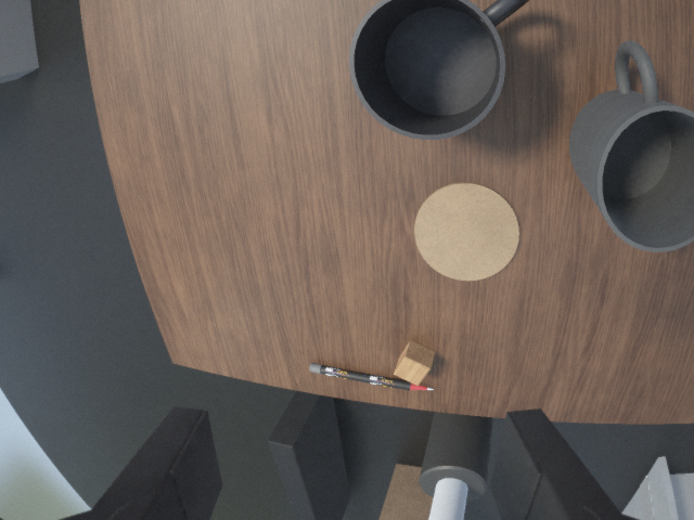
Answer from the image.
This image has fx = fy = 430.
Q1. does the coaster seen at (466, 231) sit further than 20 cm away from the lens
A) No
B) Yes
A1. B)

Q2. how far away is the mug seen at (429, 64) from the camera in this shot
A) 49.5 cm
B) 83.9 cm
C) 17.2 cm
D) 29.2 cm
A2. D)

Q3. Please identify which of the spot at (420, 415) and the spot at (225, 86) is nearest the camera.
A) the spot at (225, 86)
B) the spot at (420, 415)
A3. A)

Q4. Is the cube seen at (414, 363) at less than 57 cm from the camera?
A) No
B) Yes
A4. B)

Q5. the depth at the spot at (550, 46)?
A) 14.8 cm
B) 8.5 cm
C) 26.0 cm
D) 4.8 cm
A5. C)

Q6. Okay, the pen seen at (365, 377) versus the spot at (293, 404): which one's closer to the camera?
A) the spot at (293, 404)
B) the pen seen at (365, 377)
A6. B)

